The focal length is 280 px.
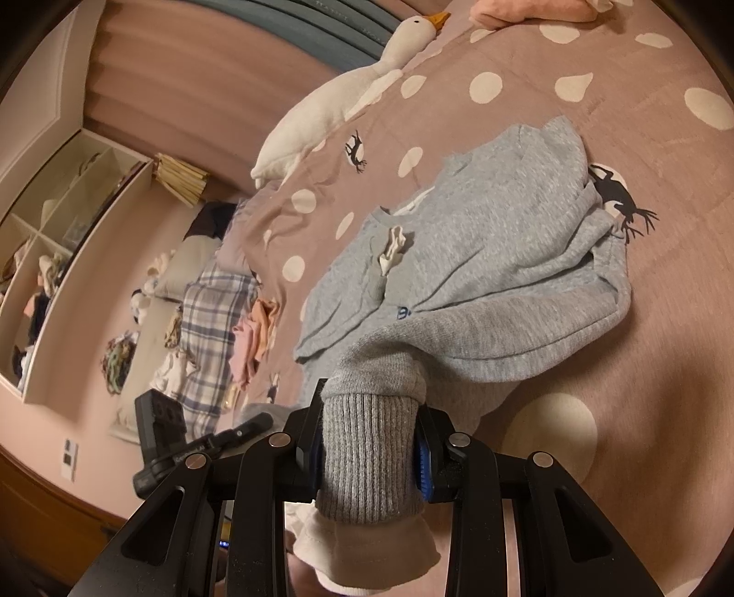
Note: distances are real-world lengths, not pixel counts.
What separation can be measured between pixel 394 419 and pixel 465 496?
3.4cm

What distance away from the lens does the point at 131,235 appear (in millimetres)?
1257

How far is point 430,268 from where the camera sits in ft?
0.87

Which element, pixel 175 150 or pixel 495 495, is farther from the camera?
pixel 175 150

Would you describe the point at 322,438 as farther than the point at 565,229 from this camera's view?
No

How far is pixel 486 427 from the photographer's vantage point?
17.2 cm

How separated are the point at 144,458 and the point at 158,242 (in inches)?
65.44

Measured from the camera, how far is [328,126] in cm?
63.9

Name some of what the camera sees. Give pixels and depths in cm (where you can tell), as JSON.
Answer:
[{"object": "white plush goose", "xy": [340, 92], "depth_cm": 60.8}, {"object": "plaid blanket", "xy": [211, 312], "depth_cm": 98.1}, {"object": "wall shelf", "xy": [60, 239]}]

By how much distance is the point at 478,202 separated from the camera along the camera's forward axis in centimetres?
24.9

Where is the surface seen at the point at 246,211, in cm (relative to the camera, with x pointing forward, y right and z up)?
(112.6, -53.8, 46.3)

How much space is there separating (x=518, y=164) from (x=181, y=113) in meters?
1.73

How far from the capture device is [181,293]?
120.6 centimetres

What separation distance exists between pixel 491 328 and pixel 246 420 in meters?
0.26

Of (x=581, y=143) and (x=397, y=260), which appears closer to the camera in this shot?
(x=581, y=143)

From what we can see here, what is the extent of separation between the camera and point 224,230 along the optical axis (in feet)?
4.41

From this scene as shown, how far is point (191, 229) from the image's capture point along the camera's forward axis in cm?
137.5

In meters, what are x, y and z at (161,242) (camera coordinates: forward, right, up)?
(1.354, -1.249, 0.442)
